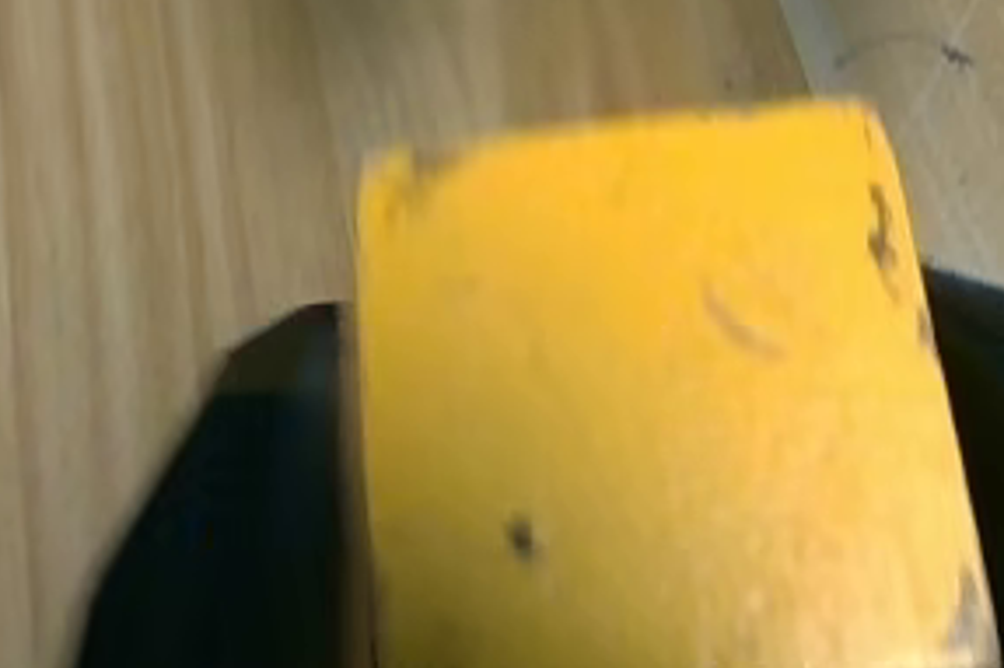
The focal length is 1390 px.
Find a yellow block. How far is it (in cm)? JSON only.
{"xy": [662, 407], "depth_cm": 9.8}
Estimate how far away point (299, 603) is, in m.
0.091
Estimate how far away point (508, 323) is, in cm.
10.1
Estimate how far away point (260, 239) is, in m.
0.240
